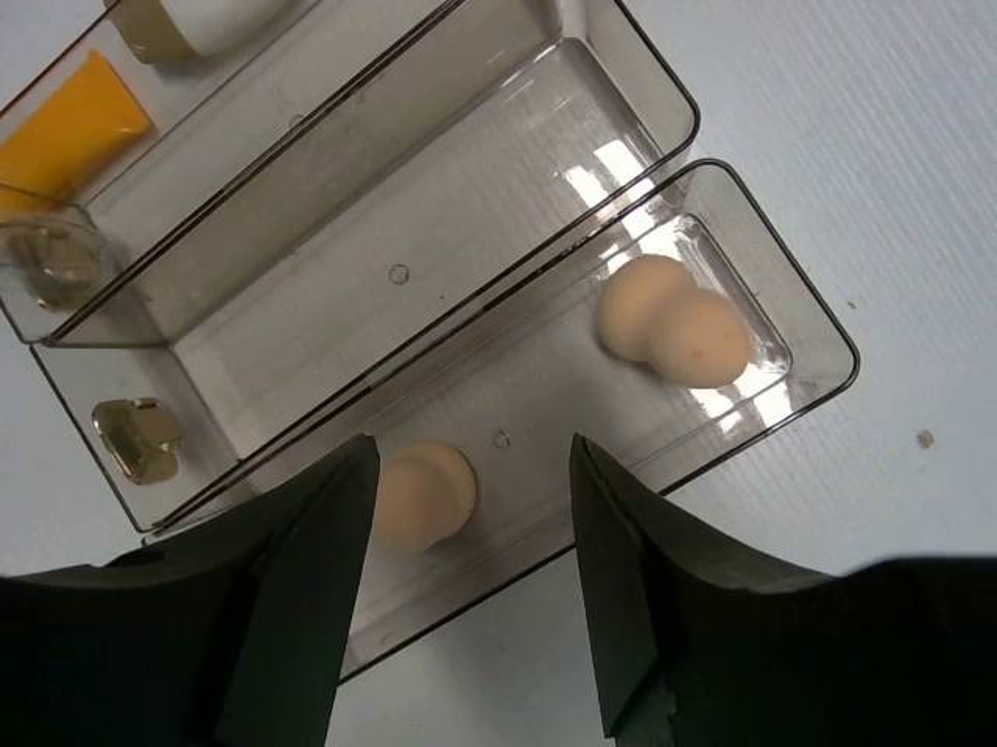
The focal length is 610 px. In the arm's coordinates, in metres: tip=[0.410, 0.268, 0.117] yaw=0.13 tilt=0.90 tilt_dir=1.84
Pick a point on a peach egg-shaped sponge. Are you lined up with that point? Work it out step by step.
Peach egg-shaped sponge: at (427, 486)
Spot straight below the gripper: (526, 423)
Offset right in the picture: about -0.029 m
Offset up in the picture: about -0.019 m
Picture right, in the arm's axes = (cos(yaw), sin(yaw)) = (cos(0.13), sin(0.13)) = (0.992, 0.130)
Picture up, in the arm's axes = (-sin(yaw), cos(yaw)) = (-0.130, 0.992)
Move = offset right * picture right + offset up * picture up = -0.029 * (0.992, 0.130) + (-0.019) * (-0.130, 0.992) = (-0.026, -0.023) m
Goal = tip + move = (0.410, 0.268) + (-0.026, -0.023) = (0.384, 0.245) m
Distance to move = sqrt((-0.026)^2 + (-0.023)^2) = 0.035 m
Lined up (within 0.02 m)? 0.035 >= 0.02, so no
